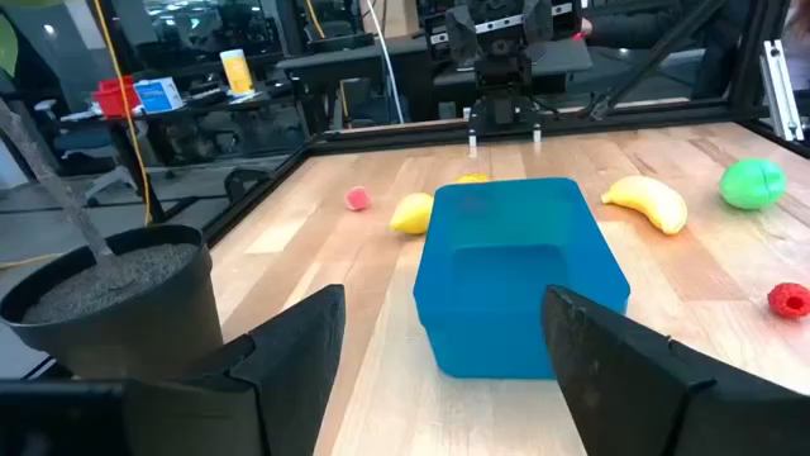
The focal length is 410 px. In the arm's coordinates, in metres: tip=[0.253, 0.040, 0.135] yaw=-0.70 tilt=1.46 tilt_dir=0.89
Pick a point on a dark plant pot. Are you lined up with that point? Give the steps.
Dark plant pot: at (139, 340)
Spot straight below the gripper: below the picture
Error right in the picture: about -0.190 m
Error up in the picture: about 0.106 m
Picture right, in the arm's axes = (cos(yaw), sin(yaw)) = (cos(-0.70), sin(-0.70)) = (0.765, -0.644)
Picture up, in the arm's axes = (-sin(yaw), cos(yaw)) = (0.644, 0.765)
Move = error right * picture right + error up * picture up = -0.190 * (0.765, -0.644) + 0.106 * (0.644, 0.765) = (-0.077, 0.203) m
Target = tip + move = (0.253, 0.040) + (-0.077, 0.203) = (0.176, 0.243) m
Length of the move = sqrt((-0.077)^2 + 0.203^2) = 0.217 m
Lined up (within 0.02 m)? 0.217 >= 0.02, so no
